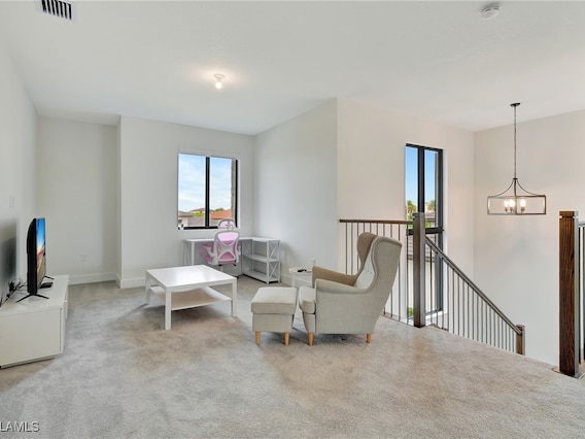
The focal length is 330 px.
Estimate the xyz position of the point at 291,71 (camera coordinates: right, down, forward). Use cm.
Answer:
(0, -159, 350)

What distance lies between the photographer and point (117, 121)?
5321 mm

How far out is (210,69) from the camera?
346 centimetres

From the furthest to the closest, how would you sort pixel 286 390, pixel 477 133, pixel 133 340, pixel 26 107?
1. pixel 477 133
2. pixel 26 107
3. pixel 133 340
4. pixel 286 390

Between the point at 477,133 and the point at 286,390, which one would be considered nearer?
the point at 286,390

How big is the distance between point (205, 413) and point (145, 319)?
2.01m

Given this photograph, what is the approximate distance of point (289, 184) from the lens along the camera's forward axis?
5.33m

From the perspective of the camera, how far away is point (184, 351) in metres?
2.74

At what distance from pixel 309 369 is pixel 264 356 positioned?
0.43 metres

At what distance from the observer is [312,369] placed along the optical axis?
240cm

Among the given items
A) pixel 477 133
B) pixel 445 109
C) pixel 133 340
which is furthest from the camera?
pixel 477 133

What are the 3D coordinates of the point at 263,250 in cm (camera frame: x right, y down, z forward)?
(-53, 57, 595)

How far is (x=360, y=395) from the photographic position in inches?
81.0

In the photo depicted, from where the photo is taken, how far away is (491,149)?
5.87m

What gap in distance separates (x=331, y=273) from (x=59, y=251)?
15.0 feet

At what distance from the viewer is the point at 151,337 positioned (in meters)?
3.06

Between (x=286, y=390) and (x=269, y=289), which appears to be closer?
(x=286, y=390)

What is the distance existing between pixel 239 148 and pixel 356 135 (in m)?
2.57

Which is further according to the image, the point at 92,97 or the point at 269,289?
the point at 92,97

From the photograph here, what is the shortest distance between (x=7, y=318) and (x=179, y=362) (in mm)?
1276

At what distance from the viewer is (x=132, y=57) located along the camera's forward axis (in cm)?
320

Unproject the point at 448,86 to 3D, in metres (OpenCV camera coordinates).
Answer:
(1.90, -1.62, 3.92)

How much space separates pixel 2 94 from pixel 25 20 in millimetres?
673
